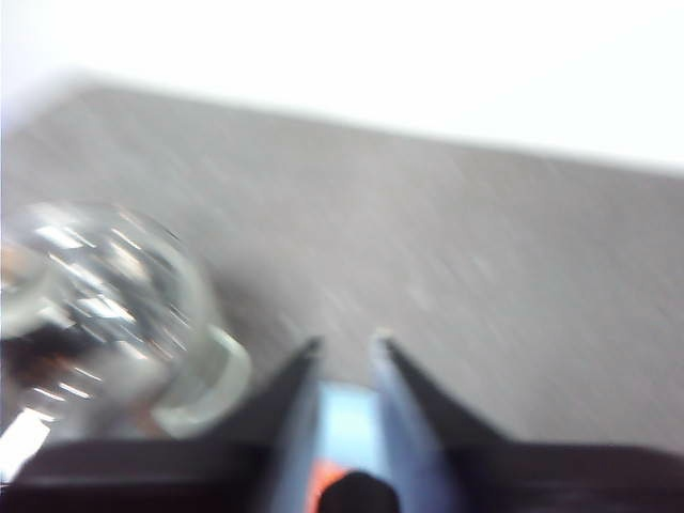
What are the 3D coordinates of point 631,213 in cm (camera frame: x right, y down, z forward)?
(35.1, -5.3, 60.7)

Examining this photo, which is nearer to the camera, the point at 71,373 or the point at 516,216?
the point at 71,373

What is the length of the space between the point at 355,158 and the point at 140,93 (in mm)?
433

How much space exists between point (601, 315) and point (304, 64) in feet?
1.872

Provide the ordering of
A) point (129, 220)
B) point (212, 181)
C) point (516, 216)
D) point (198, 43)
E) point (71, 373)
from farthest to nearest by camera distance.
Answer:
point (198, 43) > point (212, 181) > point (516, 216) > point (129, 220) > point (71, 373)

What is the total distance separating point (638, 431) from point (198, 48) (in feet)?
2.698

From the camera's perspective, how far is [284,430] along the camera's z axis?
82 mm

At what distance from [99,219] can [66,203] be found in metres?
0.302

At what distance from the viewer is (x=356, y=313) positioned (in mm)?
508

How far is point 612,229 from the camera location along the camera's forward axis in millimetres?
587

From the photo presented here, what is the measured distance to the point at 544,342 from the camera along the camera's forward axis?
1.557 feet

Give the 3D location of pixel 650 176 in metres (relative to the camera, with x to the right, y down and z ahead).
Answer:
(0.407, -0.106, 0.658)

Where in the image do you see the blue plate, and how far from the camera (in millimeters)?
(344,422), 417 millimeters

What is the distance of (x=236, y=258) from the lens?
570mm

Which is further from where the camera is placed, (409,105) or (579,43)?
(409,105)

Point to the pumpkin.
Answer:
(326, 482)

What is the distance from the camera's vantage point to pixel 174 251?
1.263ft

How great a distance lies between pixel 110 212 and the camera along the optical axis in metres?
0.407

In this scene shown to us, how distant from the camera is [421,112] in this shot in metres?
0.763
